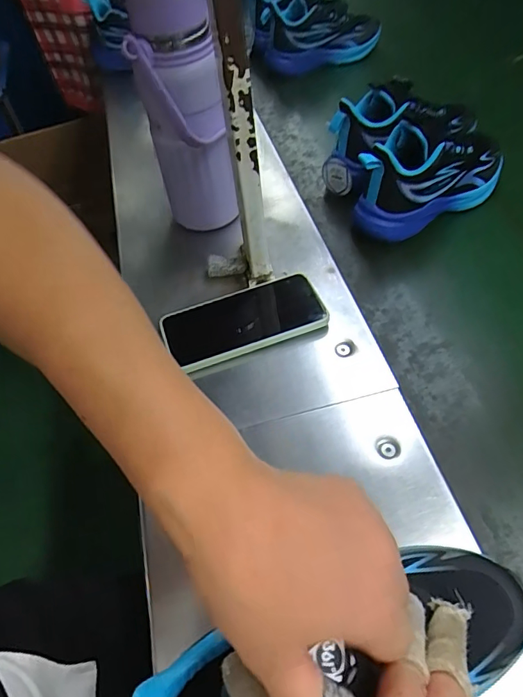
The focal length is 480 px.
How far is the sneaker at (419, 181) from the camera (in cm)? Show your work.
Opposite edges: (358, 157), (503, 157)
Real span across the view ≈ 17.5 cm
Apparent span = 503 - 358 = 145 px
Depth = focal length · real span / apparent span = 480 · 17.5 / 145 = 57.9 cm
